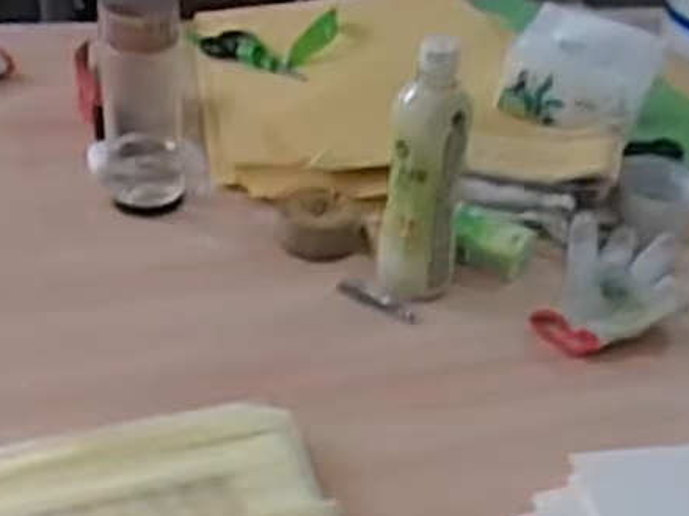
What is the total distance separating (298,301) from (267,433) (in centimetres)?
17.2

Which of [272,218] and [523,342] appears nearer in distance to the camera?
[523,342]

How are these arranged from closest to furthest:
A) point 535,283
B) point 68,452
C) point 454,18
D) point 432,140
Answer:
point 68,452 → point 432,140 → point 535,283 → point 454,18

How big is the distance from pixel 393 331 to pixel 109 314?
231mm

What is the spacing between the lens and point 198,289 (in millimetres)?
944

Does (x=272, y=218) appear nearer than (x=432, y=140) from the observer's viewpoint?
No

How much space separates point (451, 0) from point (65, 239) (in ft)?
1.682

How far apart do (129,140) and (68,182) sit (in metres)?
0.087

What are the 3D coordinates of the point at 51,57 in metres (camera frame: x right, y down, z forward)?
(-0.300, -0.206, 1.192)

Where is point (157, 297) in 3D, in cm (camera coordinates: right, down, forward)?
(-15.3, 3.2, 94.3)

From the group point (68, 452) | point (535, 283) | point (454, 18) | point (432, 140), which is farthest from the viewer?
point (454, 18)

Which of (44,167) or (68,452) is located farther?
(44,167)

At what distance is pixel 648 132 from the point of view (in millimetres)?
1154

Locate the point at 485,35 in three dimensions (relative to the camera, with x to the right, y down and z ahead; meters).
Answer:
(0.153, -0.241, 1.230)

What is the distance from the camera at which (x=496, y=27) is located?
48.94 inches

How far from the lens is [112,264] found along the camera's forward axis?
971mm

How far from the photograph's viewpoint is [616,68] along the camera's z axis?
110.8 cm

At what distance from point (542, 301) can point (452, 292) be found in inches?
2.90

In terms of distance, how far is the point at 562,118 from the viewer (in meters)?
1.114

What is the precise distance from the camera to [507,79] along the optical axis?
1119 millimetres

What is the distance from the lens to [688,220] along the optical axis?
1.018 metres

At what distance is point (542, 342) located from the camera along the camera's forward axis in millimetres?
872

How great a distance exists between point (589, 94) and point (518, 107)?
0.230ft
